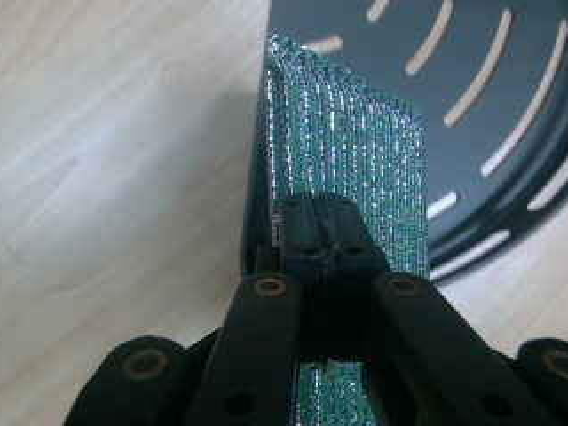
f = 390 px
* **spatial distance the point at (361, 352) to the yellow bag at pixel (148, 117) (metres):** Not in frame.
* **distance from camera to the point at (146, 297) (metres):** 0.225
* **the point at (219, 316) distance from viewpoint (metres):** 0.230
* **depth at the worktop at pixel (63, 178) (metres):** 0.219
